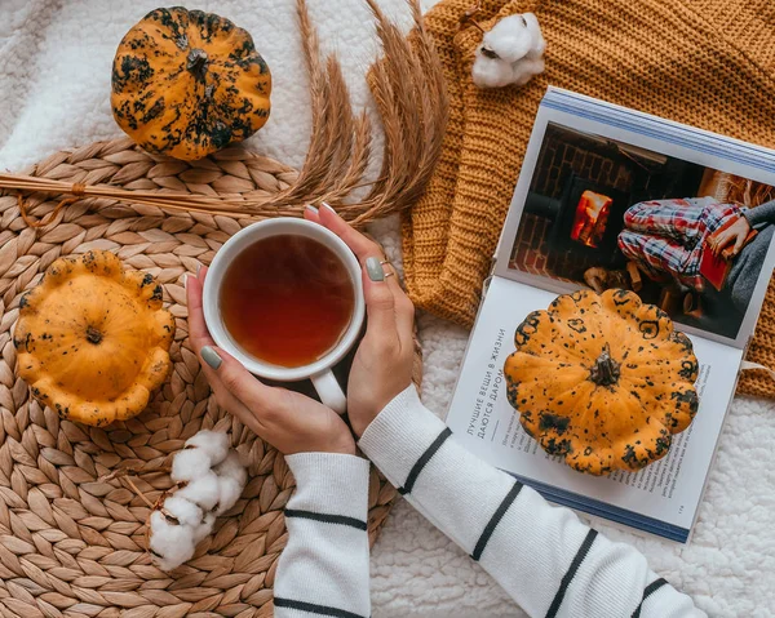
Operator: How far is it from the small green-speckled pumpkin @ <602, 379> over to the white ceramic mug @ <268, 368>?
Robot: 21.1 cm
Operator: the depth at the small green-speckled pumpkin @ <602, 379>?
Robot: 74.2 cm
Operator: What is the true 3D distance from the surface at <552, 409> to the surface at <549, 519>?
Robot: 7.0 cm
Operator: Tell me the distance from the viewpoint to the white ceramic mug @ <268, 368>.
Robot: 75.8 cm
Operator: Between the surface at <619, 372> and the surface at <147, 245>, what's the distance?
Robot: 32.2 cm
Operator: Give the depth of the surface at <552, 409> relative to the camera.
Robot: 75.7 cm
